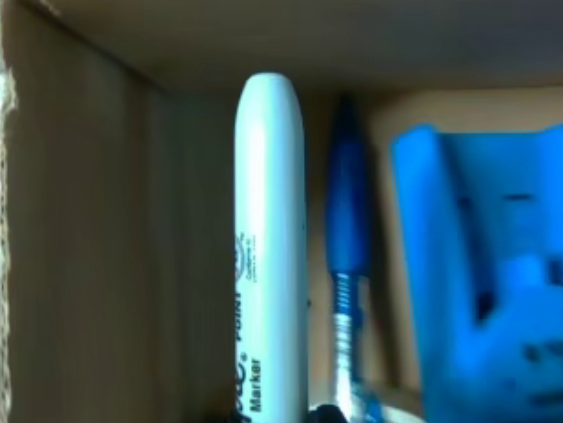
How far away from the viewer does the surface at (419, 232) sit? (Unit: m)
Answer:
0.157 metres
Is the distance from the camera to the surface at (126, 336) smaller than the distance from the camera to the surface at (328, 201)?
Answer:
yes
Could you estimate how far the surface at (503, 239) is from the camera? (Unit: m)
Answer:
0.160 metres
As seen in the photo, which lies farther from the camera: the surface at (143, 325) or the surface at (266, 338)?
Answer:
the surface at (143, 325)
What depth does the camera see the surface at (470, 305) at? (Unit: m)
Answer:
0.147 metres
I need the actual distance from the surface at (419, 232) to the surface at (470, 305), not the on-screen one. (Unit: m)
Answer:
0.023 metres
